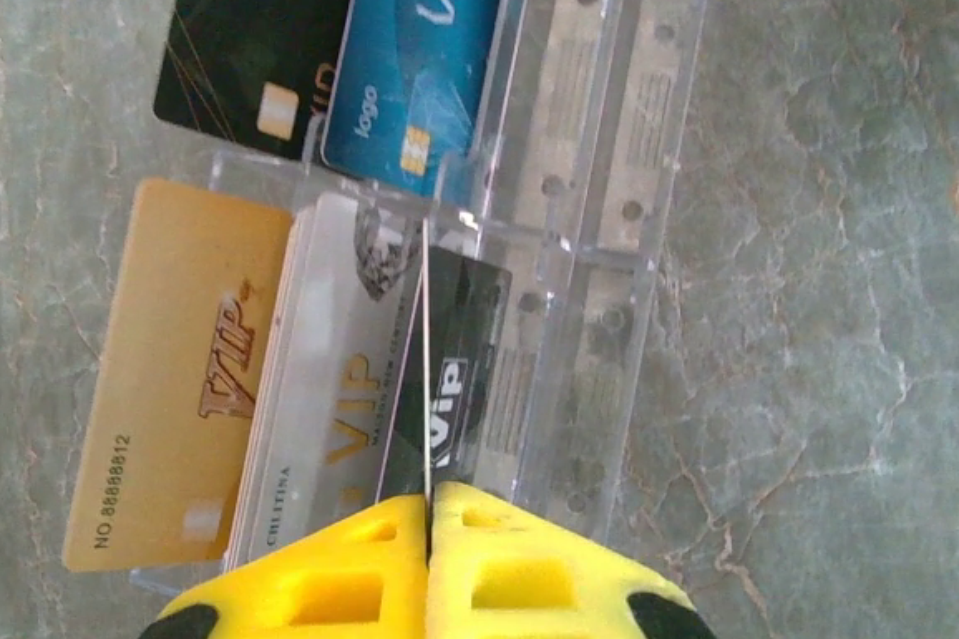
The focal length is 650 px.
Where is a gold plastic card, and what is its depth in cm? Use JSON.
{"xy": [184, 380], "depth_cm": 14.6}
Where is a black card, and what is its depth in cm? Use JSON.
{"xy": [251, 15], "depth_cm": 14.5}
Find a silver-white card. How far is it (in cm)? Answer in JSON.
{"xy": [317, 397], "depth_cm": 15.1}
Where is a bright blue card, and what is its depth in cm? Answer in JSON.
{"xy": [425, 32], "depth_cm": 16.3}
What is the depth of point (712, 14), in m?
0.22
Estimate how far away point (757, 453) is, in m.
0.20
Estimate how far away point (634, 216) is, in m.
0.22
